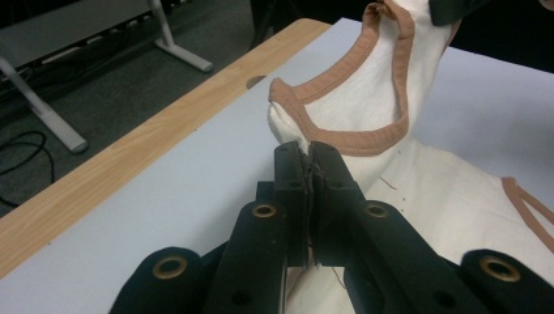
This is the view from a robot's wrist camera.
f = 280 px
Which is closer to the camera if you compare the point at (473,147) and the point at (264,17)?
point at (473,147)
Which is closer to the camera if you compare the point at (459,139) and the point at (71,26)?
point at (459,139)
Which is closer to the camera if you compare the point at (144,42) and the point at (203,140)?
point at (203,140)
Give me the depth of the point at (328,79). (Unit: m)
0.161
